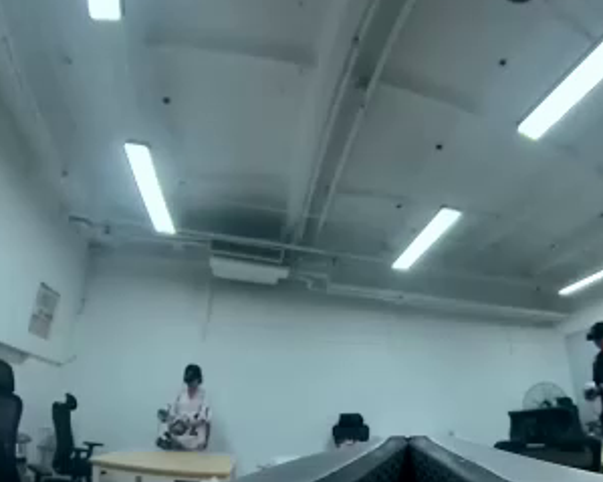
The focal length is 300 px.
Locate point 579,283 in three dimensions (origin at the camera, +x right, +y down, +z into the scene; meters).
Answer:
(4.097, 0.518, 3.289)

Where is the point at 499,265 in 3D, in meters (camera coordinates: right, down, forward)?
(3.447, 0.353, 4.613)

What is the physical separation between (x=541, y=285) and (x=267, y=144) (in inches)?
177.79

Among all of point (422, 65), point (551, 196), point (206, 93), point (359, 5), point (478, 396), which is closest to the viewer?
point (359, 5)

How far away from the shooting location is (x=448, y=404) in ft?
12.041

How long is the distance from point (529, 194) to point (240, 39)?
3483mm

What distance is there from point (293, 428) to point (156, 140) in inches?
139.16

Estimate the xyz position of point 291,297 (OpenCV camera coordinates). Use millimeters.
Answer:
(-157, 783, 4308)

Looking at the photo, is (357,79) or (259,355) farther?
(259,355)

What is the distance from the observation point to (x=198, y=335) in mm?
3928

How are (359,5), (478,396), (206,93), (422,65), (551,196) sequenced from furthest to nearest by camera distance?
1. (478,396)
2. (551,196)
3. (206,93)
4. (422,65)
5. (359,5)

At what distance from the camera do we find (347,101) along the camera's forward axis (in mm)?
2559

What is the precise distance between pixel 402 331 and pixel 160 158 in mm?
3793

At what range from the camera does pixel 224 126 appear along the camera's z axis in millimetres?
2854

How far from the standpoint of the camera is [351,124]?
9.019 ft

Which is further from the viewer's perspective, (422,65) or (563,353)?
(563,353)

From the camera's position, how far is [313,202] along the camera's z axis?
379.2 centimetres

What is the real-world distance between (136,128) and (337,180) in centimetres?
200.7

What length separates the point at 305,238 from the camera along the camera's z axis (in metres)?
4.407

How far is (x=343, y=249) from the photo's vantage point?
4.638 metres

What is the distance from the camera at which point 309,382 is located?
375.0 centimetres

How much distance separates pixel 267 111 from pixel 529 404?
5077mm

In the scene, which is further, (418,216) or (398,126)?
(418,216)
